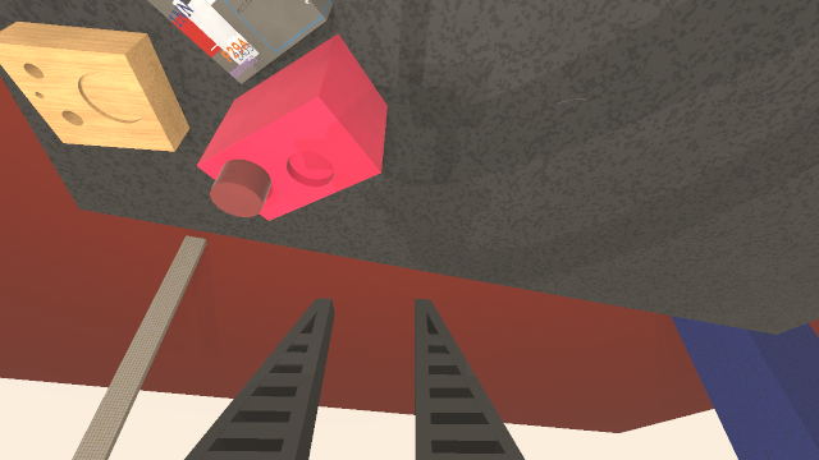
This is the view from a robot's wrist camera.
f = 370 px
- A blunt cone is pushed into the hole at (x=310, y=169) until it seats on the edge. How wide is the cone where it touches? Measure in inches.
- approximately 1.2in
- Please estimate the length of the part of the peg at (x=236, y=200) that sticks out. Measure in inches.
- approximately 0.8in
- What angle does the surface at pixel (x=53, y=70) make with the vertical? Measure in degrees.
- approximately 90 degrees
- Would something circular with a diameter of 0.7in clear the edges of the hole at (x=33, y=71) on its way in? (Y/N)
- N
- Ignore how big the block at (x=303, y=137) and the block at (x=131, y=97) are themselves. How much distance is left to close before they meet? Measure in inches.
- approximately 1.8in
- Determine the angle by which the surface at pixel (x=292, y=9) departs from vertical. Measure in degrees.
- approximately 74 degrees
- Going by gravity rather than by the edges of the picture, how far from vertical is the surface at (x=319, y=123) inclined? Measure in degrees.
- approximately 90 degrees
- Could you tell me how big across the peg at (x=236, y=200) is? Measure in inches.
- approximately 1.2in
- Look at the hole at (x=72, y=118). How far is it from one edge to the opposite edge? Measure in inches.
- approximately 0.5in
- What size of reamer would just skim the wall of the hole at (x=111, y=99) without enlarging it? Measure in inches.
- approximately 1.5in
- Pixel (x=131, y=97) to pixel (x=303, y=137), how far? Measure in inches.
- approximately 5.5in
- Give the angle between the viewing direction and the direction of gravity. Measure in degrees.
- approximately 51 degrees
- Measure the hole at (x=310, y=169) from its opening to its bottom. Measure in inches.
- approximately 0.3in
